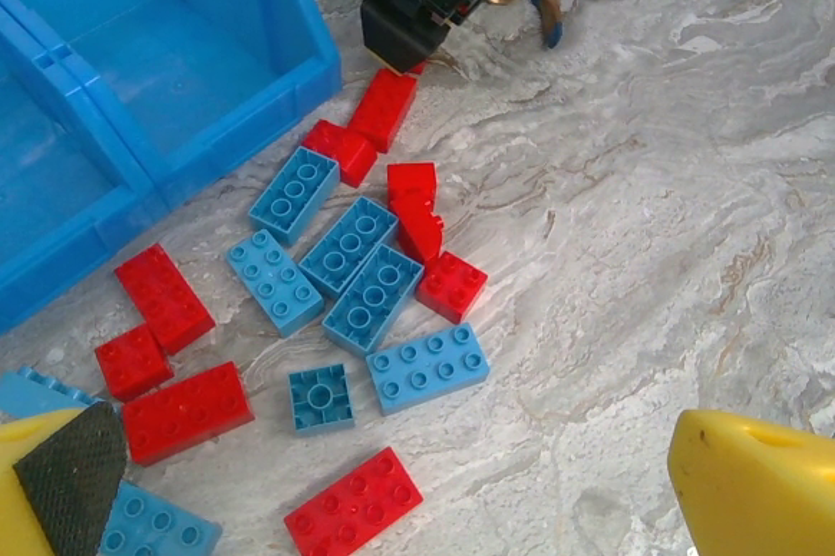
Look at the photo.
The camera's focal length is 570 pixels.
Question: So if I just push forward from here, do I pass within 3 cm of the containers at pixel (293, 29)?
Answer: No

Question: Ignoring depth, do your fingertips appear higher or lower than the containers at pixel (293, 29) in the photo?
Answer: Lower

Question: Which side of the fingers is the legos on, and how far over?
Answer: 0.9 cm left

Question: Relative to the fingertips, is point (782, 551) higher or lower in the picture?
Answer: Lower

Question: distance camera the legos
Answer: 33.9 cm

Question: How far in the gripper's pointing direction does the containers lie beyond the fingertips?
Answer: 34.2 cm

